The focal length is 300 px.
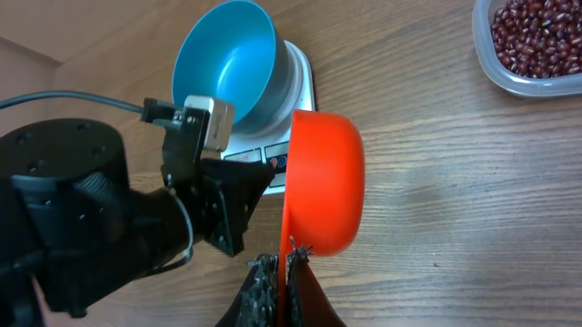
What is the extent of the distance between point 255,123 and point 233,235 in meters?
0.15

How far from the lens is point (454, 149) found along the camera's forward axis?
30.1 cm

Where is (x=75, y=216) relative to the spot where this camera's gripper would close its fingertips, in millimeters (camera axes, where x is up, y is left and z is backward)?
(6, 111, -59)

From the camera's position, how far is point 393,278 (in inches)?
12.23

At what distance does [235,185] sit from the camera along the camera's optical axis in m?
0.24

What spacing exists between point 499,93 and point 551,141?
6.2cm

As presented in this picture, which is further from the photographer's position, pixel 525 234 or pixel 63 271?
pixel 525 234

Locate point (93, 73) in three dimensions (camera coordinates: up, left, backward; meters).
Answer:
(0.225, 0.494, -0.740)

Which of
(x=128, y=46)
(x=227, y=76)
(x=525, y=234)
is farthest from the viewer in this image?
(x=128, y=46)

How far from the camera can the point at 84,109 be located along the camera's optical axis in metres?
0.73

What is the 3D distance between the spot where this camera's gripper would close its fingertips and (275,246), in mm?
306

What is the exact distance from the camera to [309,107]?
0.37 metres

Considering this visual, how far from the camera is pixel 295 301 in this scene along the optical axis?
2.53 inches

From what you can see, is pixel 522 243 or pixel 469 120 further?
pixel 469 120

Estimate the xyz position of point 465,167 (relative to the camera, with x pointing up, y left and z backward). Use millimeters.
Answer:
(-5, -176, -293)

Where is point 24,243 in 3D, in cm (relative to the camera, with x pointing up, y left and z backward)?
(-4.3, 13.9, -15.3)

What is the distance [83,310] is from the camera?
0.628 ft

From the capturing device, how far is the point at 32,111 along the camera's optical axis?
0.81 metres

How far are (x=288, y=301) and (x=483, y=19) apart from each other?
276 mm

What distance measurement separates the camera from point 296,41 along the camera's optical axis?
42.7 centimetres

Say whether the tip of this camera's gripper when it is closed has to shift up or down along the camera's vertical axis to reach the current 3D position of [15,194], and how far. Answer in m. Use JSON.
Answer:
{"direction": "up", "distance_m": 0.019}

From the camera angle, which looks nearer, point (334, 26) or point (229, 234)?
point (229, 234)

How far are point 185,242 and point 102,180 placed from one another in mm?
100

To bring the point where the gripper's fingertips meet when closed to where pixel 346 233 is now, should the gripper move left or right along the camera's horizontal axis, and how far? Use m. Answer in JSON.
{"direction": "right", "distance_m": 0.021}

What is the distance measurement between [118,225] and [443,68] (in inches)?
13.23

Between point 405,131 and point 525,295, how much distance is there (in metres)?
0.18

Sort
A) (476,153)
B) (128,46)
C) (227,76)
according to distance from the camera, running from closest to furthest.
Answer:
(476,153) < (227,76) < (128,46)
